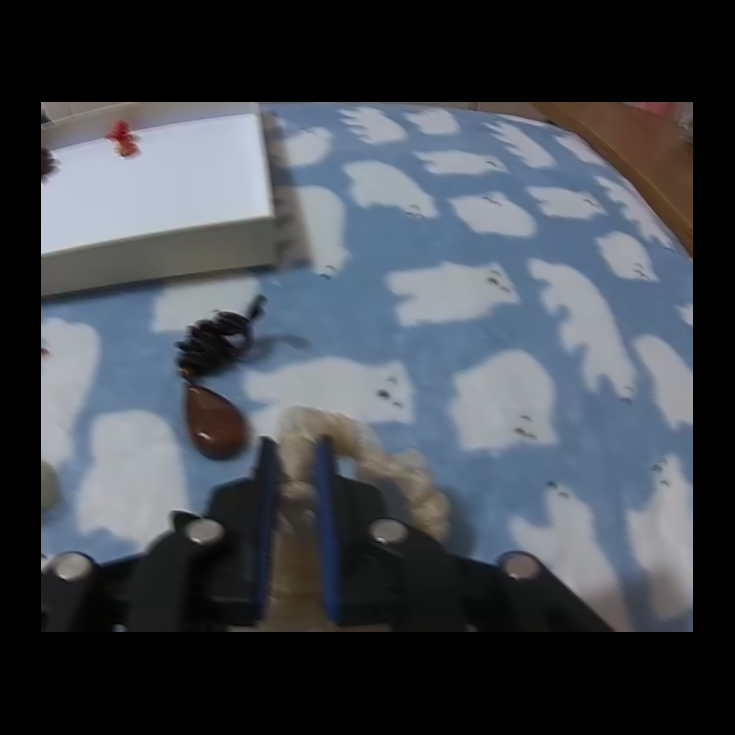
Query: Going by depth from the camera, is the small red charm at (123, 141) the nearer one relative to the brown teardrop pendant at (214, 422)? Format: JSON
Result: {"answer": false}
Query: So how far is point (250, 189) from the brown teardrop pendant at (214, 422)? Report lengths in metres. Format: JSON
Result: {"answer_m": 0.187}
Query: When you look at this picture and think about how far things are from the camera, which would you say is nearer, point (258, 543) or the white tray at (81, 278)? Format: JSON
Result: {"answer": "point (258, 543)"}
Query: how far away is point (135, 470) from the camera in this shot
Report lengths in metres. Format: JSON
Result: {"answer_m": 0.161}
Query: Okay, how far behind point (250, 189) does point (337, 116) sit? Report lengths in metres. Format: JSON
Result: {"answer_m": 0.083}
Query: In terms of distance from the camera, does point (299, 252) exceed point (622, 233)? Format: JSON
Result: {"answer": false}
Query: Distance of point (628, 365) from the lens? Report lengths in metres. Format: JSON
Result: {"answer_m": 0.218}
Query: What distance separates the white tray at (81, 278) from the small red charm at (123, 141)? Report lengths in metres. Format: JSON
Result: {"answer_m": 0.200}
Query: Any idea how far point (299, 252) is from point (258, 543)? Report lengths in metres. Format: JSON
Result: {"answer_m": 0.200}
